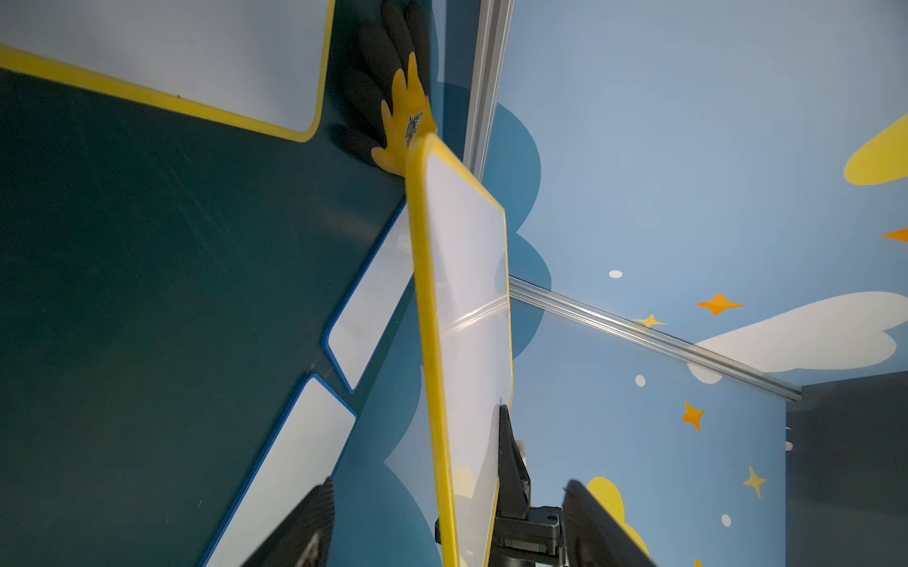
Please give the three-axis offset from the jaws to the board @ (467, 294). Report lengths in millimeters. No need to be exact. Right: 8 millimeters, up: 23 millimeters, forward: 70 millimeters
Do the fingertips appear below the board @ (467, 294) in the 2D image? Yes
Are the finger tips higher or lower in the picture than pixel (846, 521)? Higher
